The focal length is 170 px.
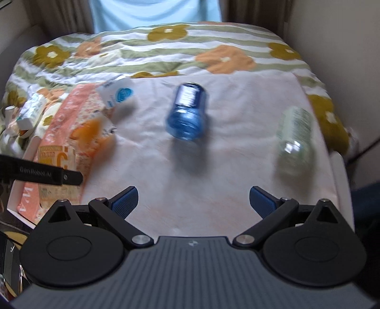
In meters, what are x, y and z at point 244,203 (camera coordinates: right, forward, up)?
(0.077, 0.244, -0.083)

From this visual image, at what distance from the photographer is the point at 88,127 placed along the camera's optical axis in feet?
0.88

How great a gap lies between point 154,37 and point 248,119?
0.90m

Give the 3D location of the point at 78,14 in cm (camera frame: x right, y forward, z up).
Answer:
(-97.0, 95.2, 112.3)

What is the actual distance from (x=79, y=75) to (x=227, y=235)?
3.424 ft

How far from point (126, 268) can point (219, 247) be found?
0.03 metres

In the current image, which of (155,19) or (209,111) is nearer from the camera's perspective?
(209,111)

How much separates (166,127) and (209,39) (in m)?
0.82

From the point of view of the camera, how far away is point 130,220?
23.6cm

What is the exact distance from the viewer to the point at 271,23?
3.481 ft

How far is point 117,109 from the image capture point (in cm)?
36.0

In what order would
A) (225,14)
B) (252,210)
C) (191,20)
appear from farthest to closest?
(191,20) > (225,14) > (252,210)

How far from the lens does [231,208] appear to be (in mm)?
240

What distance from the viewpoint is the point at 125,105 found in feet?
1.19

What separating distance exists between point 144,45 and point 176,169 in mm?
882

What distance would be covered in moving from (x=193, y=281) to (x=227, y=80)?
41.1 centimetres

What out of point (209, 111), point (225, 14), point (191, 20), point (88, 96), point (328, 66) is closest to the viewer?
point (209, 111)

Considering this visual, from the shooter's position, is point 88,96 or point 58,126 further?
point 88,96

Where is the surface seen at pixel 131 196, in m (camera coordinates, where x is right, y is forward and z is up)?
(-0.042, 0.115, -0.035)

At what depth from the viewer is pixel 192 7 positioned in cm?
114.5

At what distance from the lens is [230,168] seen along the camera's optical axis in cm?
27.5

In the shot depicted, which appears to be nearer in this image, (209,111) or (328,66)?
(209,111)

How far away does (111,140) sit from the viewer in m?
0.32
